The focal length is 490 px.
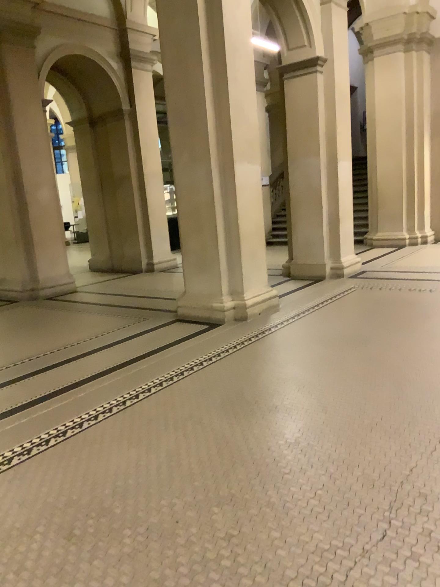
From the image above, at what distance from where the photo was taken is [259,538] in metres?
1.99

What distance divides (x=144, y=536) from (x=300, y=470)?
83 centimetres

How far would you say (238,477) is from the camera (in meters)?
2.44

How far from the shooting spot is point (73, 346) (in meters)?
4.98

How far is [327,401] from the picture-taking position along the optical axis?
3217 millimetres

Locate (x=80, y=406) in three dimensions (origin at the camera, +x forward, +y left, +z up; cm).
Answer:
(350, 100, -85)

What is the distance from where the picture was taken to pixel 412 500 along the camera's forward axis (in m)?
2.15

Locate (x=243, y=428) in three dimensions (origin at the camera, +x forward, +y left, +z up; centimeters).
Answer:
(294, -14, -85)

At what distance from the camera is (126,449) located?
282 centimetres

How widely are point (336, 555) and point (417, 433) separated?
3.55ft

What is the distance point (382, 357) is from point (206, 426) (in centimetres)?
170

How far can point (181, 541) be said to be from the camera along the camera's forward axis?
2.02 metres

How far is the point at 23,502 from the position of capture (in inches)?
93.7

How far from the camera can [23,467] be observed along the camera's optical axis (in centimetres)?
271

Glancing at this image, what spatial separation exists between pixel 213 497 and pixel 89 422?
49.6 inches

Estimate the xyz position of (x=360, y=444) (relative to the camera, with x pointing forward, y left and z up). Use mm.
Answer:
(2637, -760, -852)
